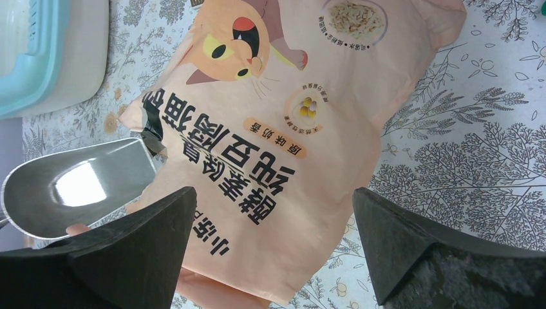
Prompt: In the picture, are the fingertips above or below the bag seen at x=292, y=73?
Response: below

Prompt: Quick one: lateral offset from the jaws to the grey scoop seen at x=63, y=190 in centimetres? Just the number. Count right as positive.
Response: -21.4

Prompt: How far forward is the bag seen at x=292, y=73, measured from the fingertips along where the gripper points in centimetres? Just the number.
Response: 10.3

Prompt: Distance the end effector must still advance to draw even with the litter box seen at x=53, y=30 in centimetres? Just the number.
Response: 30.8

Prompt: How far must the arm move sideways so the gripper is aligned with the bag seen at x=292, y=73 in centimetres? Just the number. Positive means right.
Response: 1.4

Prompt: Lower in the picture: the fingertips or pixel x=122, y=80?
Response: the fingertips

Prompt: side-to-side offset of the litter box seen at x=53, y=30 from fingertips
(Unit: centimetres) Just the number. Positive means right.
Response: -31.6

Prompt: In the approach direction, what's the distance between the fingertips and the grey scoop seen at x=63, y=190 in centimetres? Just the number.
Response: 7.2

